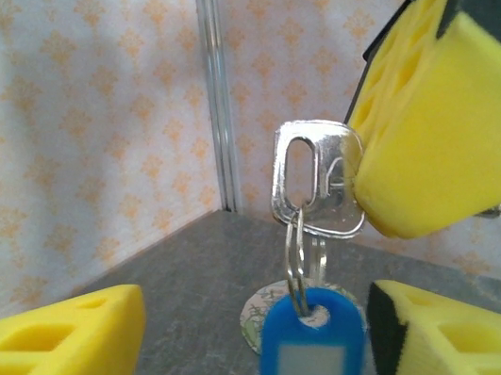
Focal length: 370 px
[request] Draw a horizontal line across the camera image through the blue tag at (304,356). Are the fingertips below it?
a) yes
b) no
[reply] b) no
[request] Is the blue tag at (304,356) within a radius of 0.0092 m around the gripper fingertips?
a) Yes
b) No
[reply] b) No
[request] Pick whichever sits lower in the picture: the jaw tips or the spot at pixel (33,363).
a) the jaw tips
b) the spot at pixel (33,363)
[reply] b) the spot at pixel (33,363)
